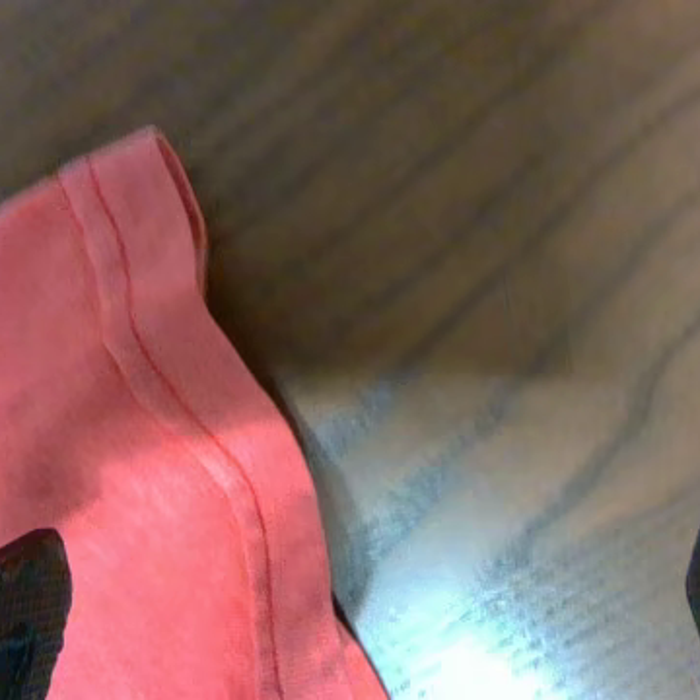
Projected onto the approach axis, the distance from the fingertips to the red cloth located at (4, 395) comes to 3.1 cm.
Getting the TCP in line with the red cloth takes 7.0 cm to the left and 1.4 cm up.
